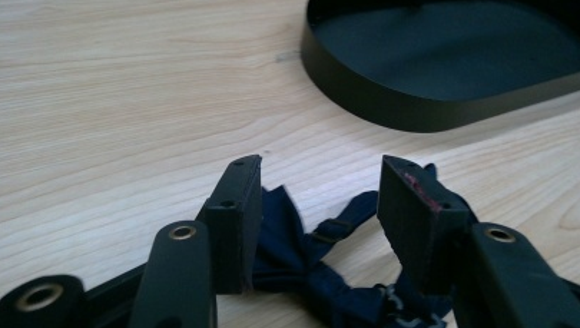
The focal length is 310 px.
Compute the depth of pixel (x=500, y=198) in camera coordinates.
about 18.4 centimetres
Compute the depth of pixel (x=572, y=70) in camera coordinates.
about 27.1 centimetres
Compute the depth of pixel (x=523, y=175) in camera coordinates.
about 19.7 centimetres
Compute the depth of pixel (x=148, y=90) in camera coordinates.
about 19.9 centimetres
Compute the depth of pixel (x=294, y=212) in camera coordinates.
about 14.1 centimetres
